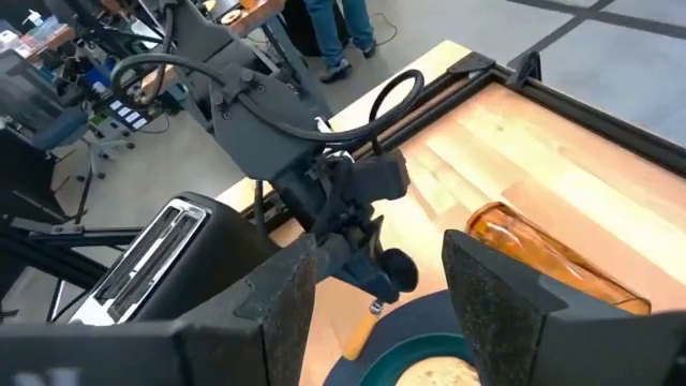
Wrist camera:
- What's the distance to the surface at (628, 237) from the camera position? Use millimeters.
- The surface at (628, 237) sits about 367 millimeters away.
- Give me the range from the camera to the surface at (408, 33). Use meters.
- I'd say 2.641 meters.
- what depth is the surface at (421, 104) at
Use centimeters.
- Depth: 63.6 centimeters.
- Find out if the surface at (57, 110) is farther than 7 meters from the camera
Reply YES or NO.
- NO
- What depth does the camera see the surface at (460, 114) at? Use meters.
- Its depth is about 0.596 meters.
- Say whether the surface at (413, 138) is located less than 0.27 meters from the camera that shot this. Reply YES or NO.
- NO
